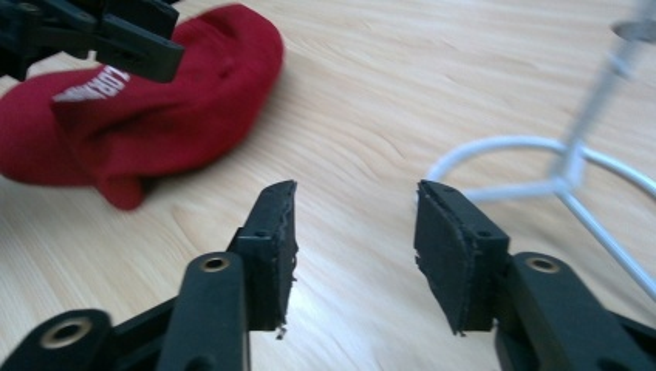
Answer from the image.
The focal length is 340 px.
(1) Is pixel 212,249 less than 12 inches from the camera?
Solution: Yes
(2) How far does the camera sit from pixel 248,73, in inches?
Solution: 9.4 inches
(3) Tell me the distance from the camera to pixel 44,291. I need it in inches.
Solution: 7.4 inches
(4) Tell me how far it is between pixel 76,112 and pixel 522,110. I need it in inches.
Solution: 12.4 inches
(5) Camera-to-pixel 76,112 range, in inches?
Solution: 8.8 inches
(6) ok so pixel 522,110 and pixel 579,200, which one is further away from the camera in this shot
Solution: Pixel 522,110
(7) what depth is pixel 68,235 at
I need it in inches.
Solution: 8.5 inches
